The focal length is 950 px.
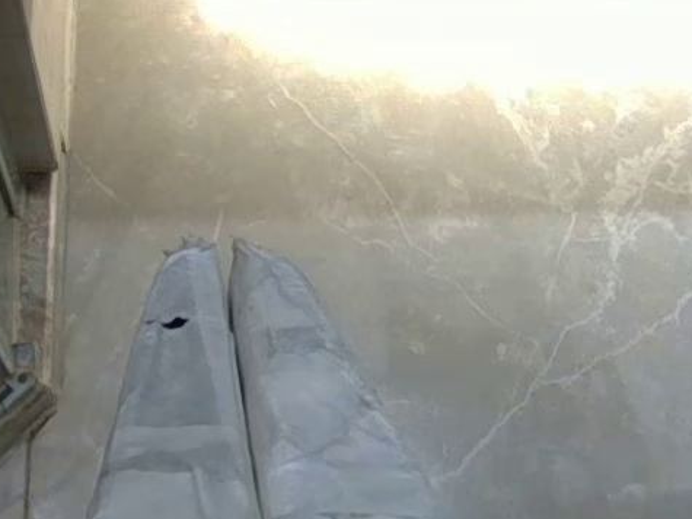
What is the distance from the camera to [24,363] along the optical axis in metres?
0.627

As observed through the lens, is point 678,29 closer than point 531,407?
No

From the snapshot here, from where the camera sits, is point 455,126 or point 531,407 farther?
point 455,126

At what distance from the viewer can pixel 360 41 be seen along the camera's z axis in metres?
0.843

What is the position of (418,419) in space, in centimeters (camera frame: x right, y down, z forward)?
(4.8, 11.8, 71.8)

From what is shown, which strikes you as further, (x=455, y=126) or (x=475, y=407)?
(x=455, y=126)

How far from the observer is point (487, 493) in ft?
2.319

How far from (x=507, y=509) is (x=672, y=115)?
37.0 cm

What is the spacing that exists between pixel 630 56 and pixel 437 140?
19.2 cm

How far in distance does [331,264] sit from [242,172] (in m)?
0.104

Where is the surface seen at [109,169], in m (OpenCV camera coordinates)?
(-0.191, -0.072, 0.748)

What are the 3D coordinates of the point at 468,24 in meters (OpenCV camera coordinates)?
(0.096, -0.199, 0.871)

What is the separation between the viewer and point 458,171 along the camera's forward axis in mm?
811

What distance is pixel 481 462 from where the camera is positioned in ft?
2.346

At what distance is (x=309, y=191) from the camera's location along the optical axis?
776 mm

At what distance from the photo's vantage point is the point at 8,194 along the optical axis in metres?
0.646

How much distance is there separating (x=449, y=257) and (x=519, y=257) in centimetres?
5.5

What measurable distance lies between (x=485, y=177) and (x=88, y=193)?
1.051 ft

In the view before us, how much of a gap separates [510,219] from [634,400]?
0.539 ft

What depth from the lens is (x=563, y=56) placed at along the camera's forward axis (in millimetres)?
877

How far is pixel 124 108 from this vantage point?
77.2cm
